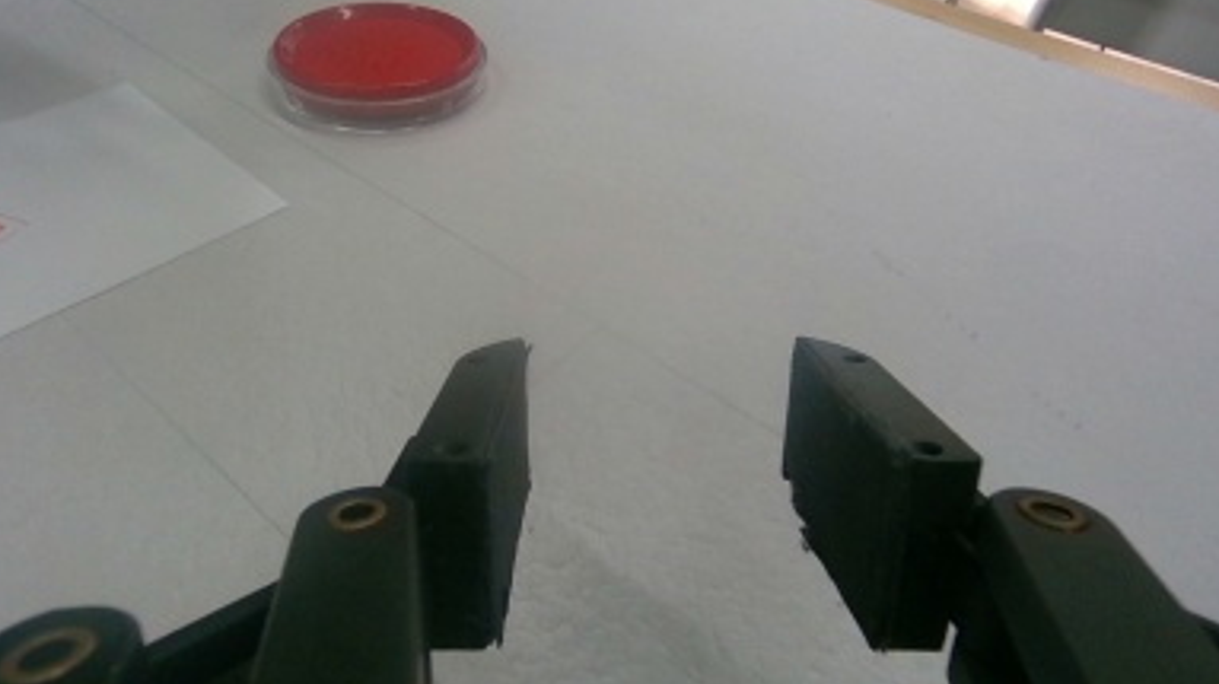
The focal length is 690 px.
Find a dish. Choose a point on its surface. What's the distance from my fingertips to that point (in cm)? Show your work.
Where the fingertips would meet: pixel (651, 395), depth ~ 11.2 cm
Dish: pixel (377, 52), depth ~ 26.0 cm
Forward = object depth - fingertip depth = 26.0 - 11.2 = 14.8 cm
Right of the fingertips ~ -9.2 cm
Down from the fingertips ~ -12.1 cm
Straight-line distance = sqrt(forward**2 + right**2 + down**2) = sqrt(14.8**2 + (-9.2)**2 + (-12.1)**2) = 21.2 cm
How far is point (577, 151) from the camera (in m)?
0.248
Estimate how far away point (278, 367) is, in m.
0.170
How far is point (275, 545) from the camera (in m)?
0.139
